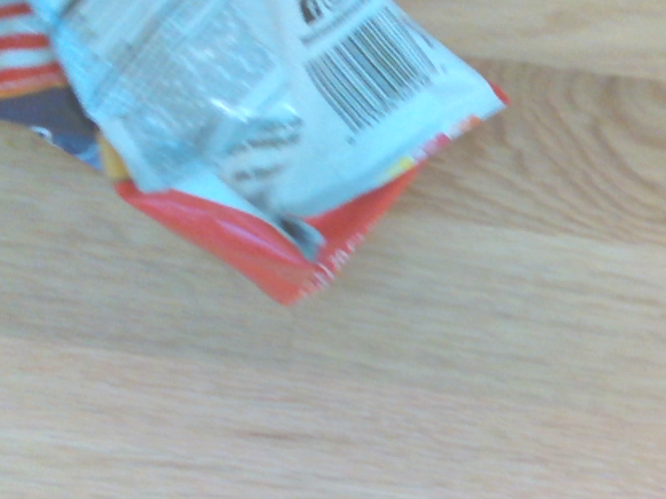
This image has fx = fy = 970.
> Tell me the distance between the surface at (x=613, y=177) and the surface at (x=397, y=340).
roughly 8.2 centimetres
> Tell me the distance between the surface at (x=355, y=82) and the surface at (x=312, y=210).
roughly 4.0 centimetres
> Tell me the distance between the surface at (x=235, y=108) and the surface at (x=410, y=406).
roughly 10.3 centimetres
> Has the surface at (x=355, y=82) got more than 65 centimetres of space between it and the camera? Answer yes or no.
no
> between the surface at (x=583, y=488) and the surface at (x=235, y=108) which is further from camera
the surface at (x=583, y=488)
